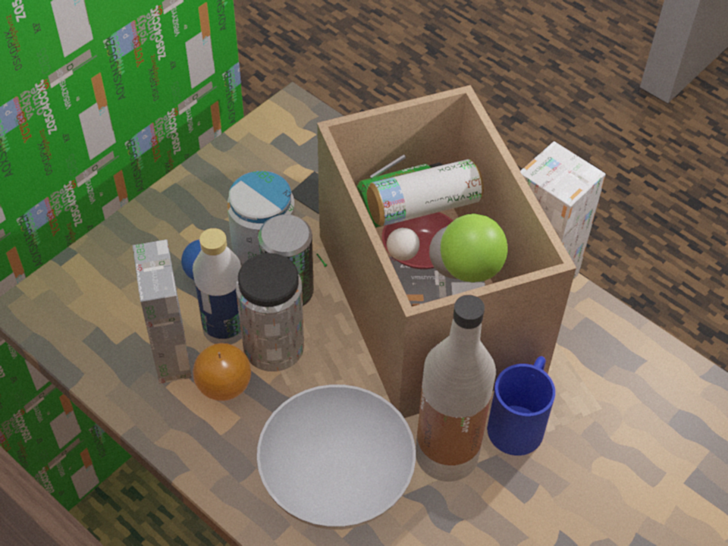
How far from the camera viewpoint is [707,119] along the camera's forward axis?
2.935m

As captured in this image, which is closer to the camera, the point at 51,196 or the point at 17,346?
the point at 17,346

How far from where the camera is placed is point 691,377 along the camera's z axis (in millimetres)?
1475

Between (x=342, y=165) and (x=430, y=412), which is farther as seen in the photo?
(x=342, y=165)

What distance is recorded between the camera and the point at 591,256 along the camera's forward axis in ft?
8.760

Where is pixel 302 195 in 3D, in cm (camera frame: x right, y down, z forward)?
(-8.5, -10.8, 163.9)

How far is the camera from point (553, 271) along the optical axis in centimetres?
129.4

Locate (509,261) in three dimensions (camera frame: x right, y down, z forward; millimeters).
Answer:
(181, -15, 1470)

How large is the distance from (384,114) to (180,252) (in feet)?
1.139

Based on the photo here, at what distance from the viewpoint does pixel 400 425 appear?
136.7 centimetres

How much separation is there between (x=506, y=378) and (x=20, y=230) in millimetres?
755

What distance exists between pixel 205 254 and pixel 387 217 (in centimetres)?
21.6

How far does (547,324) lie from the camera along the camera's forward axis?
4.512ft

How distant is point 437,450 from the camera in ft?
4.363

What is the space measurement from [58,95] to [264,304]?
476mm

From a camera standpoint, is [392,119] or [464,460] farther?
[392,119]

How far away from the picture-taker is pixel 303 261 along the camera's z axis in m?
1.451

